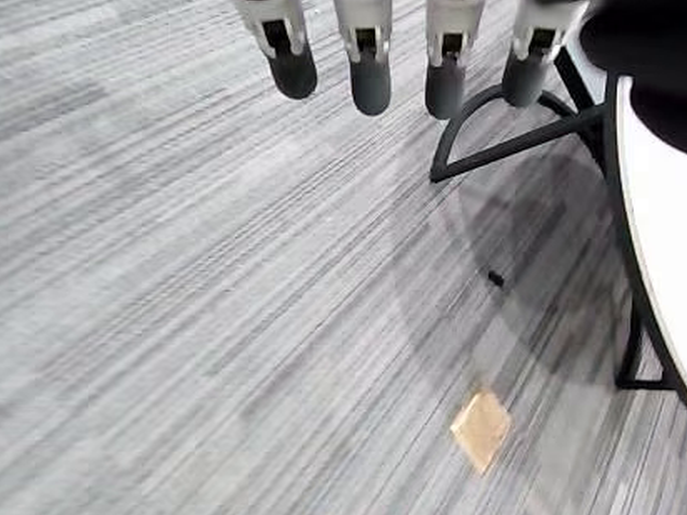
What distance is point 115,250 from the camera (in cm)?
57.2

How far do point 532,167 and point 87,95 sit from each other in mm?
820

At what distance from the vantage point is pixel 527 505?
82.5cm

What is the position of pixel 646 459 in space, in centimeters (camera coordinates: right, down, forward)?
(66.5, 44.6, 104.5)

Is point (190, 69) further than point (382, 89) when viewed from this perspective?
Yes

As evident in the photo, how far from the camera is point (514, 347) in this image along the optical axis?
88.7 centimetres

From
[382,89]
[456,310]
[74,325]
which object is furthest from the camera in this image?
[456,310]

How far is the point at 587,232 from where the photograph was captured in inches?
43.54

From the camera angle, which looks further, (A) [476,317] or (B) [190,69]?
(A) [476,317]

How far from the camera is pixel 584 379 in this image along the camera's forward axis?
0.981 metres

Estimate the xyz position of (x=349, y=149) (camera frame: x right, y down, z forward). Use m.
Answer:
(0.011, -0.169, 0.775)

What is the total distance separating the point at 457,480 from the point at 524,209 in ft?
1.739

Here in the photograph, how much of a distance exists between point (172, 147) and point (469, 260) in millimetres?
506

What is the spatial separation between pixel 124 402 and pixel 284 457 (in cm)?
18.9

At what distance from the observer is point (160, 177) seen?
61.2cm

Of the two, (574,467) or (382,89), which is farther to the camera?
(574,467)

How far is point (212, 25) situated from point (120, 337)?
41.1 centimetres

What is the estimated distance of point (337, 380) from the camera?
2.251 ft

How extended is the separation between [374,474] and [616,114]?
556 millimetres

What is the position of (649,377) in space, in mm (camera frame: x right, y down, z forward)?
(728, 288, 1119)

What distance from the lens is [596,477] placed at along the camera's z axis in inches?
36.95

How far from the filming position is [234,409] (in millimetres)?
605

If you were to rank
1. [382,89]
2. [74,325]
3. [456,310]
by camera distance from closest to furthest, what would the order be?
[382,89] < [74,325] < [456,310]
